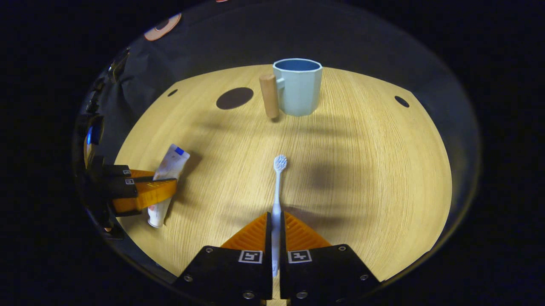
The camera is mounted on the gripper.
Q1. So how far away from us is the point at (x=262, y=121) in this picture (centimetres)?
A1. Approximately 23.1 centimetres.

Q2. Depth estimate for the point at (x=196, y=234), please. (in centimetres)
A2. Roughly 14.6 centimetres.

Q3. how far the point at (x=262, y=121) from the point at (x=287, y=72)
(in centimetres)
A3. ~10.6 centimetres

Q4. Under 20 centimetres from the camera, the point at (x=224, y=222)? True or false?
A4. True

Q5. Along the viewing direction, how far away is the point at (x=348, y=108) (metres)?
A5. Around 0.231 metres.

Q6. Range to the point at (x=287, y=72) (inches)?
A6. It's about 6.0 inches away.

